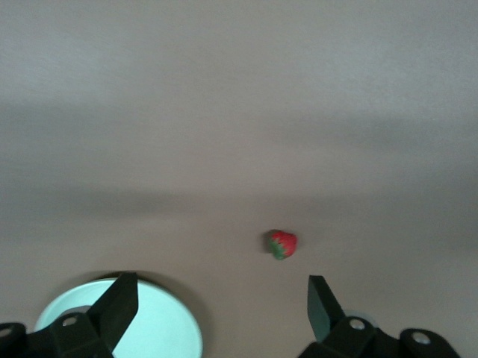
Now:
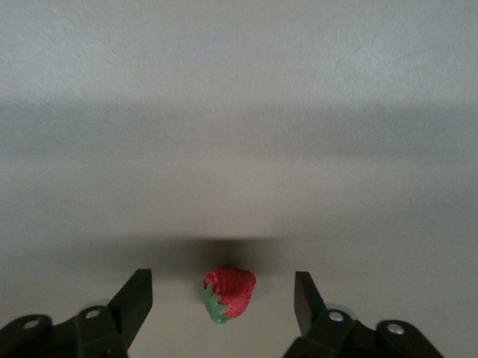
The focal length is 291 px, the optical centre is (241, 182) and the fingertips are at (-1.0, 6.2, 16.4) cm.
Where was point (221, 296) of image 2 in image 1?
[287, 244]
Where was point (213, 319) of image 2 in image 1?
[276, 257]
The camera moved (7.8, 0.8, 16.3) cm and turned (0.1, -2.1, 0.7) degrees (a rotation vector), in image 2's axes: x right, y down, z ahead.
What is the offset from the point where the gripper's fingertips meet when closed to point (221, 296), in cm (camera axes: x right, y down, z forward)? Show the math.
Match in image 1: (287, 244)
Lens distortion: small
Corrected for the turn = (287, 244) rotated by (-0.1, 2.1, -0.7) degrees = (299, 244)
Disparity in x = 299 - 221 = 78 px
Pixels from centre = 299 - 241 = 58 px
Depth = (focal length × move right - pixels from centre × move ahead) / disparity = (291 × 7.8 - 58 × 16.3) / 78 = (2269.8 - 945.4) / 78 = 1324.4 / 78 = 17.0 cm
Right of the camera = (x - centre x) × depth / focal length = (221 - 241) × 17.0 / 291 = -1.2 cm
Down from the camera = (y - centre y) × depth / focal length = (296 - 182) × 17.0 / 291 = 6.7 cm
Offset = (right, down, depth) - fingertips = (-1.2, 6.7, 17.0) - (-1.0, 6.2, 16.4) = (-0.2, 0.5, 0.6) cm
Is that point where the fingertips would close? yes
